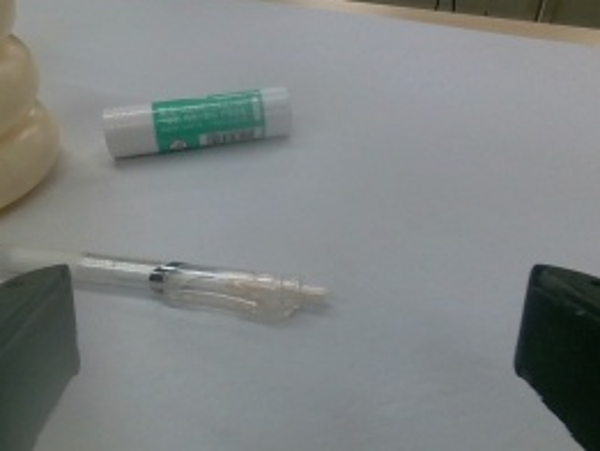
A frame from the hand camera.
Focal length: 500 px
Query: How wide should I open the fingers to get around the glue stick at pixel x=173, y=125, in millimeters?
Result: I'd say 24 mm.
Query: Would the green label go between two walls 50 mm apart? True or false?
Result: True.
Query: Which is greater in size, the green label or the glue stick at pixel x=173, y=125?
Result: Looks like the glue stick.
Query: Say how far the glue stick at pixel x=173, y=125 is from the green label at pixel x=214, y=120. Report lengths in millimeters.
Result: It comes to 21 mm.
